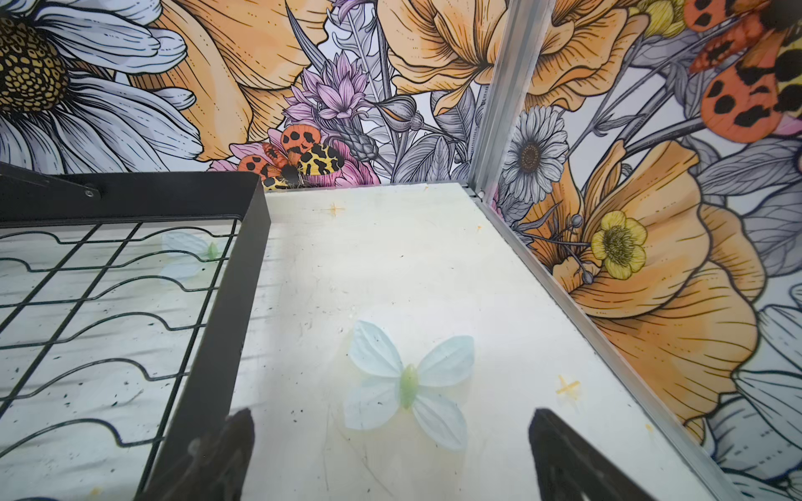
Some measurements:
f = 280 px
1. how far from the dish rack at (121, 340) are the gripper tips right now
23.7 centimeters
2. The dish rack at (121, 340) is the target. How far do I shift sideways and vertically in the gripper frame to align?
left by 20.4 centimeters; down by 5.5 centimeters
